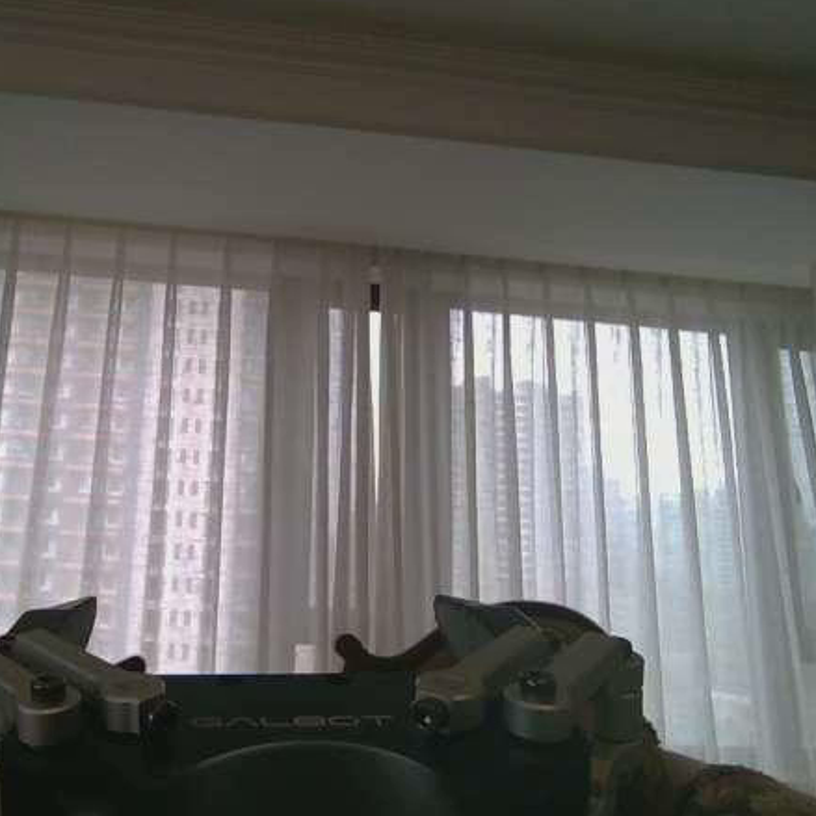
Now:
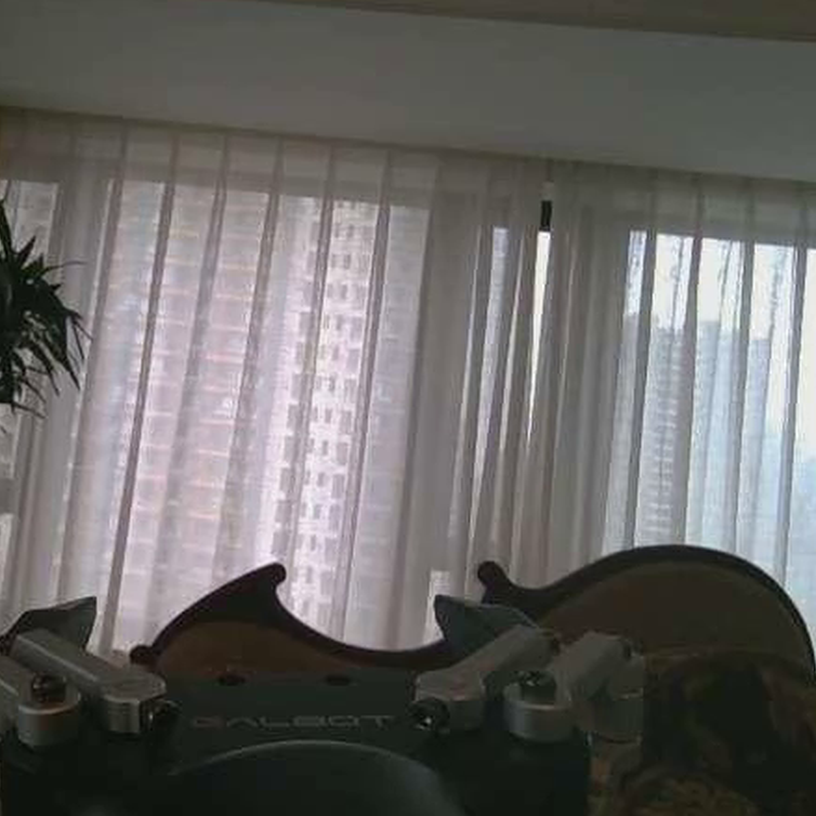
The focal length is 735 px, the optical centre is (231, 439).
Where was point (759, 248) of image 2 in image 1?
[556, 322]
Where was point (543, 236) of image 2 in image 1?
[374, 316]
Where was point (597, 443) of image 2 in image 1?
[438, 507]
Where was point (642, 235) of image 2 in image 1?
[459, 313]
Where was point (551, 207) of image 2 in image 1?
[379, 289]
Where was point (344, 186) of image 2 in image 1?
[186, 270]
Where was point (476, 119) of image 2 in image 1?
[304, 211]
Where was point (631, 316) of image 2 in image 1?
[457, 388]
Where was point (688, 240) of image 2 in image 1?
[498, 317]
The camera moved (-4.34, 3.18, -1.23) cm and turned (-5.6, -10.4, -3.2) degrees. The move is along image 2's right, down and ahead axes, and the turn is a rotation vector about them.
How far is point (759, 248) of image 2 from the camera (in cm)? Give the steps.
In image 1: (556, 322)
Lens distortion: small
Corrected for the turn = (556, 322) rotated by (5.6, 10.4, 3.2) degrees = (750, 255)
Disparity in x = 750 − 759 = -9 px, too small to triangulate
Estimated depth ≈ 244.1 cm
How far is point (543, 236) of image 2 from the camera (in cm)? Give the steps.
In image 1: (374, 316)
Lens distortion: small
Corrected for the turn = (374, 316) rotated by (5.6, 10.4, 3.2) degrees = (534, 244)
Disparity in x = 534 − 543 = -9 px, too small to triangulate
Estimated depth ≈ 251.2 cm
